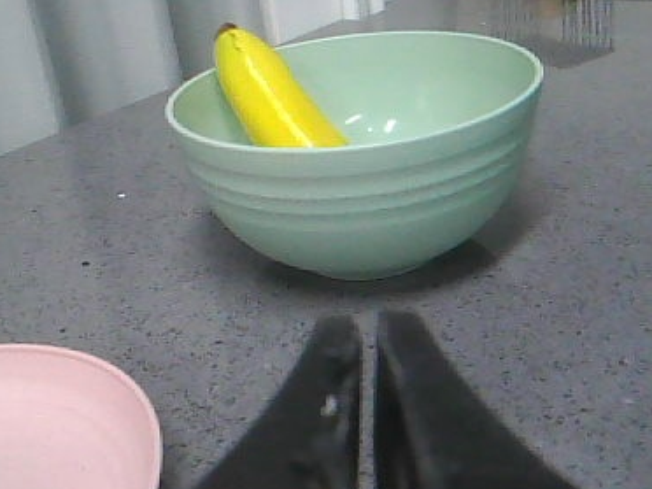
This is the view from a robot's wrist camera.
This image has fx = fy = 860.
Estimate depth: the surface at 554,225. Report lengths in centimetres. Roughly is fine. About 50 cm from the camera.
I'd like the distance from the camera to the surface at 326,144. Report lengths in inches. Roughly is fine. That's 18 in.
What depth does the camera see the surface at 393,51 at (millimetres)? Its depth is about 534 mm.
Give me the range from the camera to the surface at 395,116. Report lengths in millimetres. Looks like 541 mm.
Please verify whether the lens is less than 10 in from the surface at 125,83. no
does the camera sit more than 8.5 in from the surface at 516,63 yes
